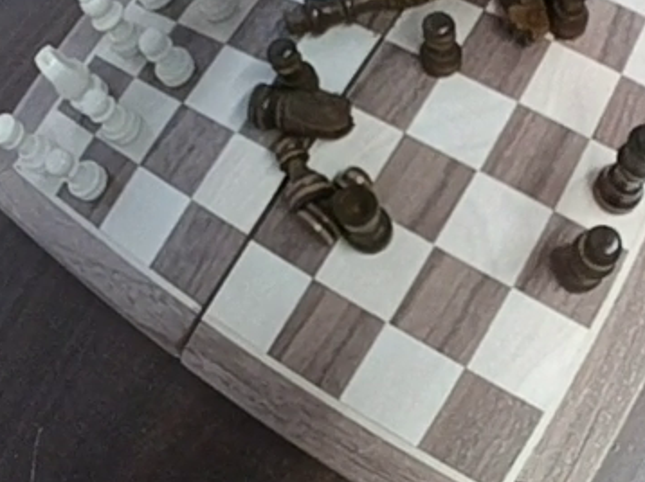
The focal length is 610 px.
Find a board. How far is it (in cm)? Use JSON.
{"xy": [431, 365], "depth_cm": 19.2}
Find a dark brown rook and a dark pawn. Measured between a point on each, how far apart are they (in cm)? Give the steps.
Dark brown rook: pixel (303, 114), depth ≈ 20.9 cm
Dark pawn: pixel (584, 263), depth ≈ 16.3 cm
Offset across the image ≈ 9.7 cm
Depth offset = 20.9 − 16.3 = 4.6 cm
Total distance = √(offset across the image² + depth offset²) = √(9.7² + 4.6²) = 10.7 cm
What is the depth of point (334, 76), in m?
0.23
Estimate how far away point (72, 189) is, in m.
0.22
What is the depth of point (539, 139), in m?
0.21
